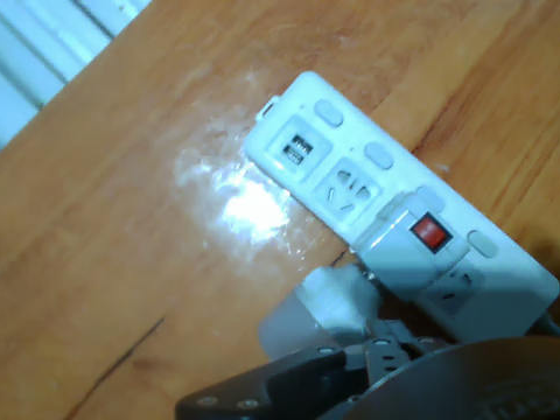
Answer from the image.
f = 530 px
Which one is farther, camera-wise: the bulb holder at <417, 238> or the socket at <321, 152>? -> the socket
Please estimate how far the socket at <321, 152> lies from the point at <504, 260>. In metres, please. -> Somewhere around 0.132 m.
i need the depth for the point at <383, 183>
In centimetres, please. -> It's about 33.1 cm away.
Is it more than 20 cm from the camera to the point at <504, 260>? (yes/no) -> yes
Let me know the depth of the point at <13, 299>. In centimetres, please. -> It's roughly 37.2 cm from the lens.
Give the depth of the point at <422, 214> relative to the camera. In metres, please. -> 0.264 m.
